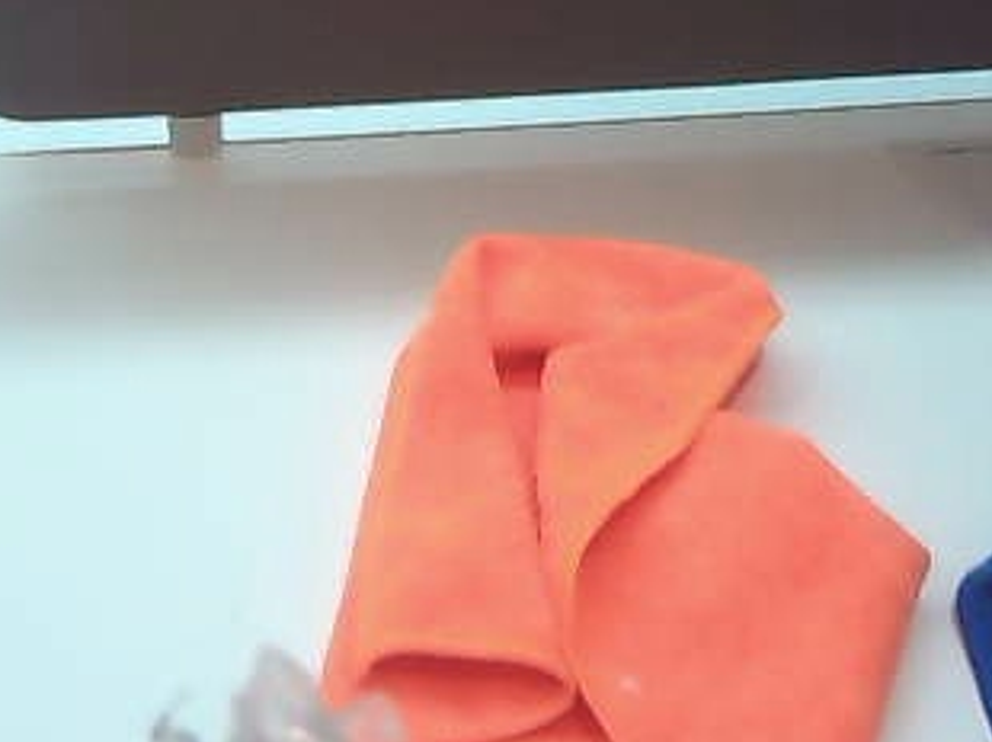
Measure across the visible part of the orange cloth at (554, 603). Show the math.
True size ≈ 14.7 cm
Edge pixels: (350, 553), (891, 688)
Size in the image = sqrt((891 - 350)^2 + (688 - 553)^2) = 558 px
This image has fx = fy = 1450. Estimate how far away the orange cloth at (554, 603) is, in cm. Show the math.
Distance from the camera = focal length * true size / size in the image = 1450 * 14.7 / 558 = 38.2 cm
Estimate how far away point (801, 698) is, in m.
0.37
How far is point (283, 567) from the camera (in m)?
0.43
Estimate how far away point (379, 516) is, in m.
0.42
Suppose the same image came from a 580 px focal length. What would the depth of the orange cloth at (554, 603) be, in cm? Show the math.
Distance from the camera = focal length * true size / size in the image = 580 * 14.7 / 558 = 15.3 cm
